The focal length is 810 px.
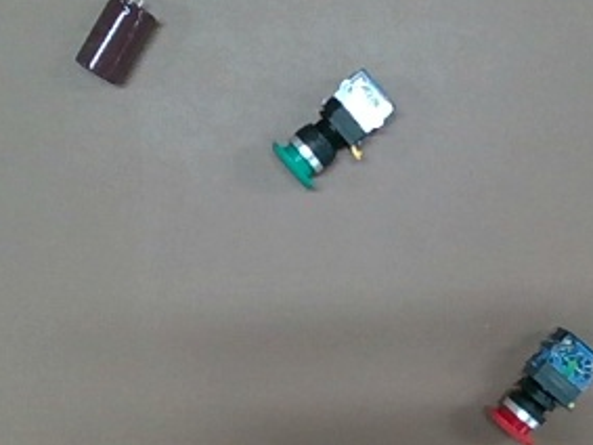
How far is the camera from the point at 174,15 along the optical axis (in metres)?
0.547

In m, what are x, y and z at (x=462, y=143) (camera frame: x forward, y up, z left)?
(0.540, 0.052, -0.110)

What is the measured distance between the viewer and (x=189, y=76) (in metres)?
0.549

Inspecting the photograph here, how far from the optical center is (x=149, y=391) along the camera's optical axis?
1.851 feet

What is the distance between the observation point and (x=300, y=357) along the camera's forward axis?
1.824 feet

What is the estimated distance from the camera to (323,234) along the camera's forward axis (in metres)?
0.550

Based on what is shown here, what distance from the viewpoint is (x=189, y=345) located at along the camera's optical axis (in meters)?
0.560

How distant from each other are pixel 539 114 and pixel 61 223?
329mm

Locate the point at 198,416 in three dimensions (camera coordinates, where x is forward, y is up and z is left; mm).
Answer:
(563, -136, 69)

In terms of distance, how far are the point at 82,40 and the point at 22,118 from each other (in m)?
0.066

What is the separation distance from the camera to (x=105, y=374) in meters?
0.565

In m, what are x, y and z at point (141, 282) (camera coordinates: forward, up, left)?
(0.559, -0.041, 0.106)

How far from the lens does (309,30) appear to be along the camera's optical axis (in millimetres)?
542

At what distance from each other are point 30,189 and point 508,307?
13.14 inches

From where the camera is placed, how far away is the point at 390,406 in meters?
0.554

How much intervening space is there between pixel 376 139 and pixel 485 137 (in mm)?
72

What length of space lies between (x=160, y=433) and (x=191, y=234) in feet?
0.467

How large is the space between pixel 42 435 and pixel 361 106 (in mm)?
318
